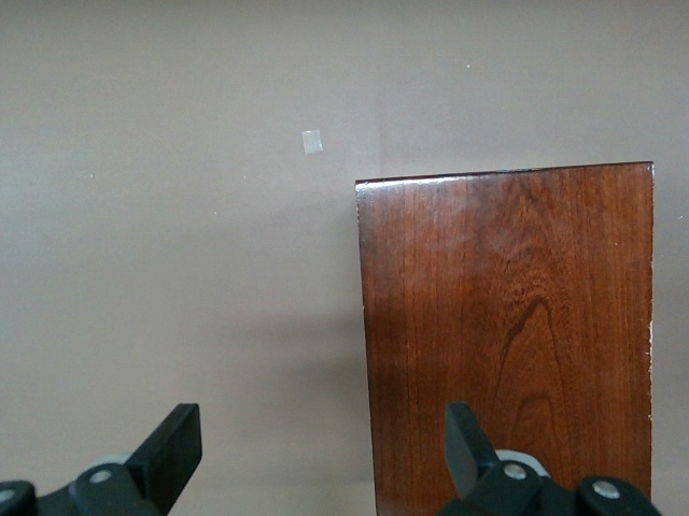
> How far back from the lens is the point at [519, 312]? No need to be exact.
37 cm
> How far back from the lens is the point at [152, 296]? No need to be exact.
60 cm
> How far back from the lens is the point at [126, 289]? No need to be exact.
60 cm
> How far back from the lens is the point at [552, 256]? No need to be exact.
36 cm
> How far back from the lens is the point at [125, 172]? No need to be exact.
58 cm
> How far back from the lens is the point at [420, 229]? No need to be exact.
36 cm
